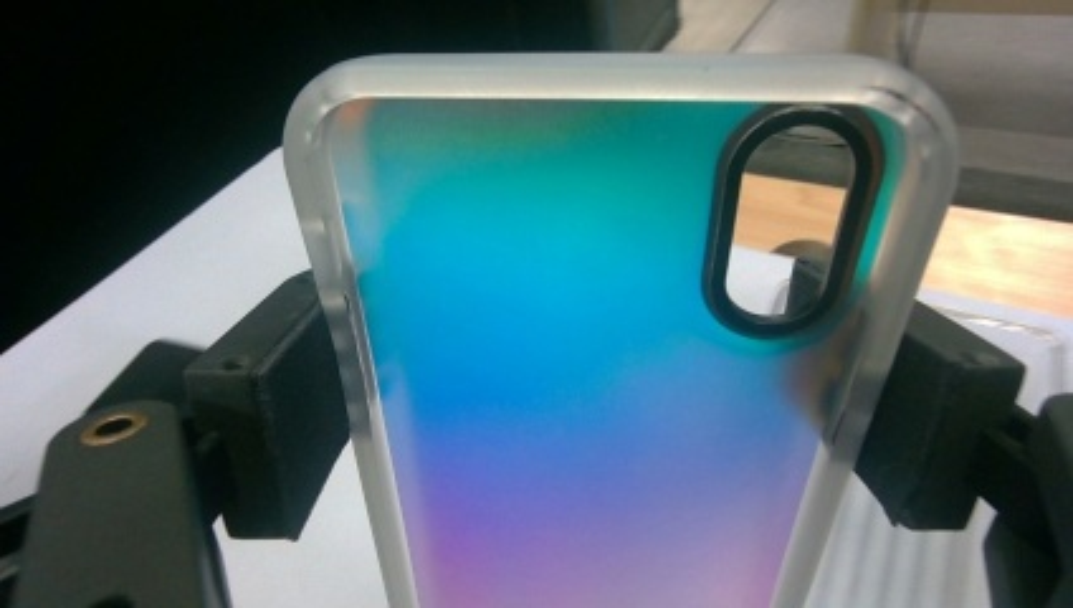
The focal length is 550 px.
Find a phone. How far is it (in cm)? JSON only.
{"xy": [593, 411], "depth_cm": 8.8}
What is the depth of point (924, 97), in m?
0.063
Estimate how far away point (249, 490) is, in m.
0.073
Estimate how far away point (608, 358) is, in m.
0.083
